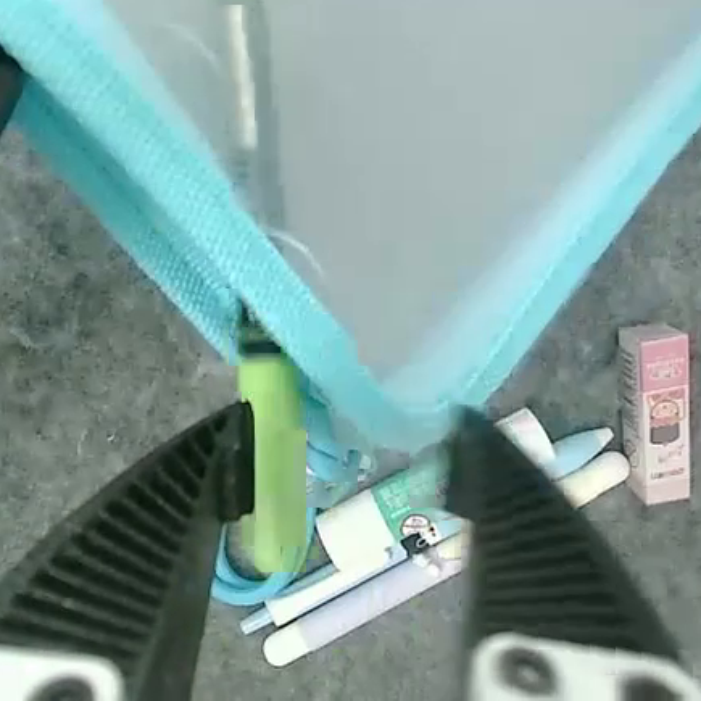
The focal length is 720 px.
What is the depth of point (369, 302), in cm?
23.7
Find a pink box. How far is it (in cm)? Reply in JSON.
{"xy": [653, 413], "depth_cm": 24.0}
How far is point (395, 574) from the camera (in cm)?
25.6
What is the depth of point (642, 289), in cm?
24.4
